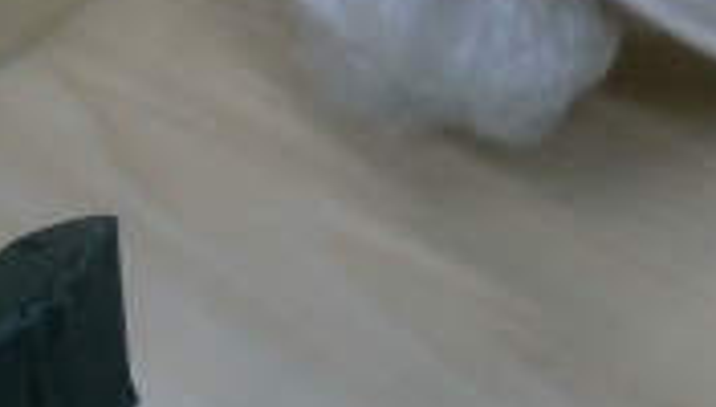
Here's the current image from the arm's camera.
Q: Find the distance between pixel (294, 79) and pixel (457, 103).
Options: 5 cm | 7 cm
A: 5 cm
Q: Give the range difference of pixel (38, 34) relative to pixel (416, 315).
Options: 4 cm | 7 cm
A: 4 cm
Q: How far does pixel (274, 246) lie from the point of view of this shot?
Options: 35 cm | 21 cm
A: 21 cm
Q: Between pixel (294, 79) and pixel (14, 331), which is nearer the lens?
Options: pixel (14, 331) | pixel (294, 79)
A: pixel (14, 331)
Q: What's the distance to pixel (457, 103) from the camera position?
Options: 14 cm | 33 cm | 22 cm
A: 22 cm
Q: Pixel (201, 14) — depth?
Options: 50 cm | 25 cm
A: 25 cm
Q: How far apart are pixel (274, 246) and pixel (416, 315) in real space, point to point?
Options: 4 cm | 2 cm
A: 4 cm
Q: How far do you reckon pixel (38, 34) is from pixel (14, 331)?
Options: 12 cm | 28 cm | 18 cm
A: 18 cm
